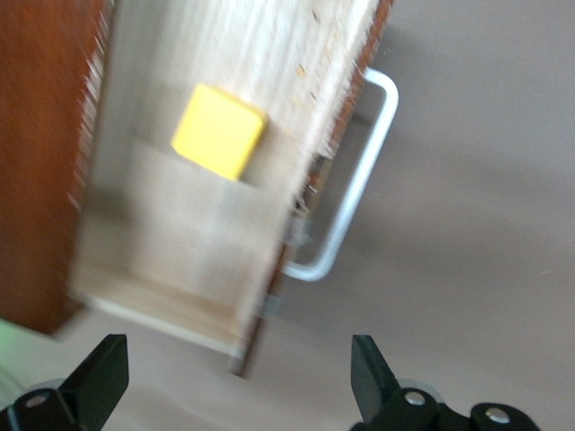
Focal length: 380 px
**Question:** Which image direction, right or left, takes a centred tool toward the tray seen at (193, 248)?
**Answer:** left

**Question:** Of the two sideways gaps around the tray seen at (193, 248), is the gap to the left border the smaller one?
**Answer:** yes

